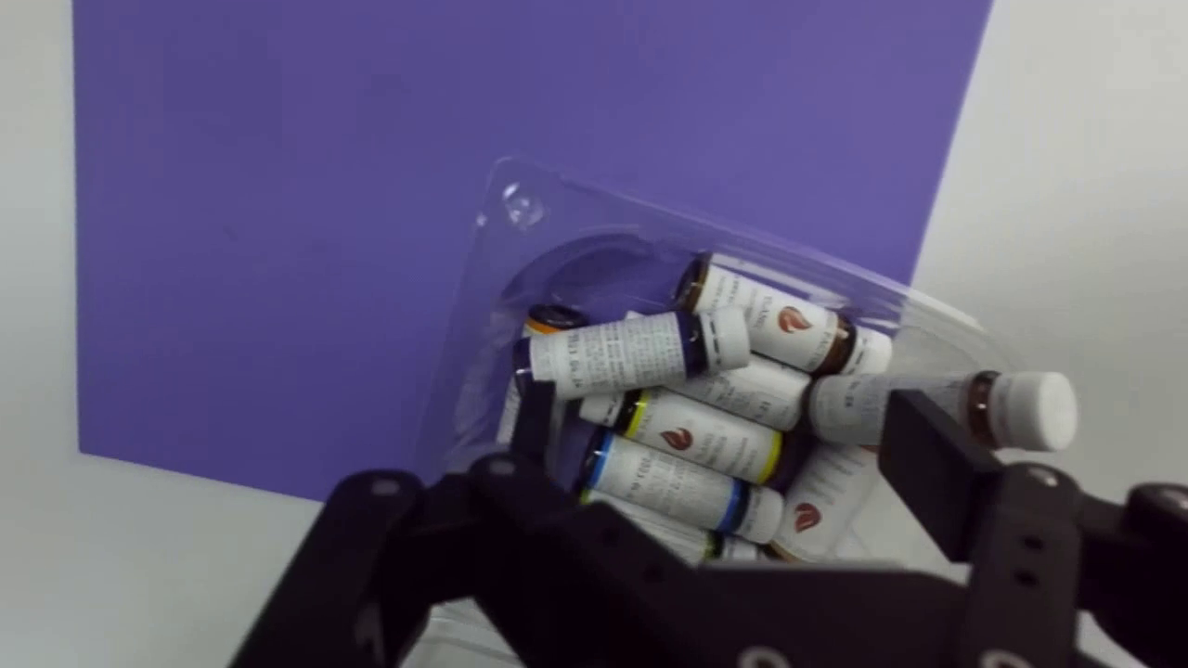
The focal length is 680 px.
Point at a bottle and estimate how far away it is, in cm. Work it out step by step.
Location: (802, 335)
Endpoints: (768, 356), (795, 296)
Span in pixels = sqrt((795 - 768)**2 + (356 - 296)**2) = 66 px
Physical span ~ 2.3 cm
Depth = focal length * physical span / span in pixels = 680 * 2.3 / 66 = 23.7 cm
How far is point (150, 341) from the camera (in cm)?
28.8
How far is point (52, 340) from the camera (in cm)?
29.1
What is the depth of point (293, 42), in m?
0.25
